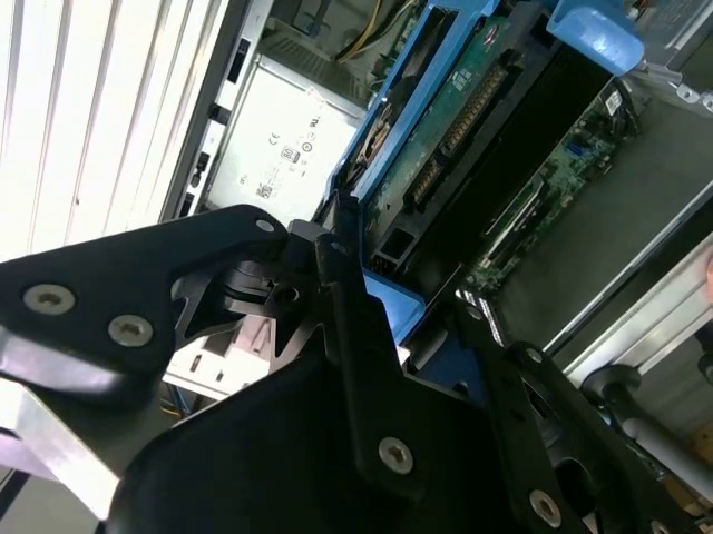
In this photo, does the spot at x=321, y=81 lie less than 70 centimeters from the point the shot was taken from?
yep

How far into the scene is the spot at x=214, y=448, counting from the camera (centimetres)? Reply in plain English.
The photo places the spot at x=214, y=448 at a depth of 6.0 centimeters.

From where this photo was taken, how far away is the spot at x=696, y=317 (centimetres)? Reply in plain English.
Looking through the camera, the spot at x=696, y=317 is about 57.6 centimeters away.

Which is the closer of the two, the spot at x=69, y=210 or the spot at x=36, y=49? Reply in plain English.
From the camera's viewpoint, the closer of the spot at x=69, y=210 and the spot at x=36, y=49 is the spot at x=36, y=49.

Depth-wise, the spot at x=94, y=276 or the spot at x=138, y=201: which comes first? Reply in plain English.
Of the spot at x=94, y=276 and the spot at x=138, y=201, the one in front from the camera's view is the spot at x=94, y=276.

